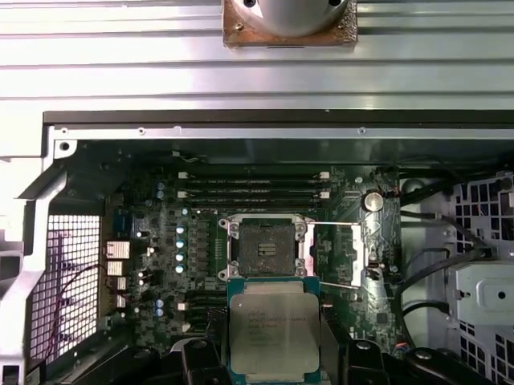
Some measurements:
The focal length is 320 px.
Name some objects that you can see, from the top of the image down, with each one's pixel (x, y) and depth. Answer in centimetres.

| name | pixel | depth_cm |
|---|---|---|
| black cable | [418, 195] | 34.8 |
| silver coin cell battery | [373, 202] | 33.6 |
| black cable | [461, 228] | 32.8 |
| metal CPU socket | [259, 245] | 33.8 |
| green motherboard | [179, 256] | 33.3 |
| black cable | [443, 306] | 34.1 |

